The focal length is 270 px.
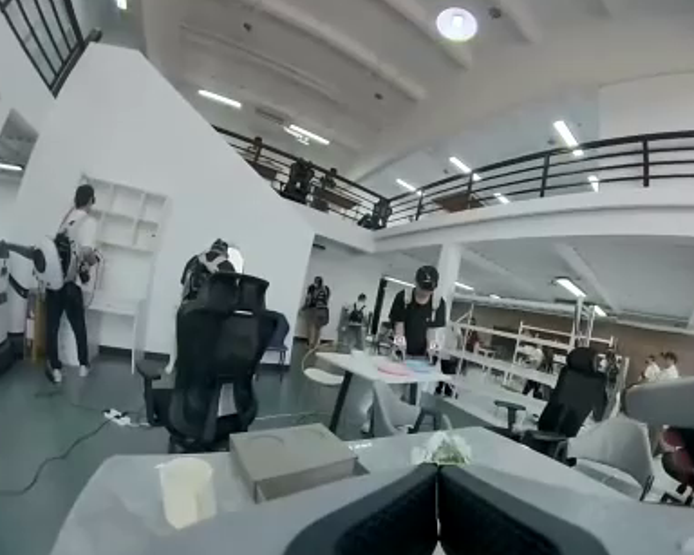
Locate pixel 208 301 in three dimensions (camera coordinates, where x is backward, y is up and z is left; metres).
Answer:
(-1.201, -0.085, 0.600)

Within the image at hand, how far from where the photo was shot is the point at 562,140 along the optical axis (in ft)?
14.704

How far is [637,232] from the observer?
1724mm

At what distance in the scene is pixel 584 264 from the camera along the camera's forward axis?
3442 millimetres

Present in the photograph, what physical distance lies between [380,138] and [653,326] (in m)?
8.923

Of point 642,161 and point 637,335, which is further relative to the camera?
point 637,335

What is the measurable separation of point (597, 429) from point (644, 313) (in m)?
6.970

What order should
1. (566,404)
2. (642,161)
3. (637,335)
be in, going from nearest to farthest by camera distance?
(566,404) → (642,161) → (637,335)

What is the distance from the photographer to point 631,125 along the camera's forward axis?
7.170 feet

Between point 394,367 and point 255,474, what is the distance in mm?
1389

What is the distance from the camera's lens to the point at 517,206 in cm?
303.7

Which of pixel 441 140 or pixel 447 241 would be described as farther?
pixel 441 140

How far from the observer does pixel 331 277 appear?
6.658 metres

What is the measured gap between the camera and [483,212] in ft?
11.681

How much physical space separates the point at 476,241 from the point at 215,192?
3517 mm

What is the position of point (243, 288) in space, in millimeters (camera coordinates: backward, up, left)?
(-1265, -40, 465)

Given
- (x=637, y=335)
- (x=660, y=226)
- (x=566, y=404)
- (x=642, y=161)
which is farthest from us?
(x=637, y=335)

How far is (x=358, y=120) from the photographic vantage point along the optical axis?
724.4 centimetres

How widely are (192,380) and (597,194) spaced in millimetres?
3704

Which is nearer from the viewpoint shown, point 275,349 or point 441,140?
point 275,349

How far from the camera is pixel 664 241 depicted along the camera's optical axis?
5.040ft

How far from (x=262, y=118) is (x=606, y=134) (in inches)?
308.01

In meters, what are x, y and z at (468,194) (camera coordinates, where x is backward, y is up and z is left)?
(-4.361, 1.504, -1.994)
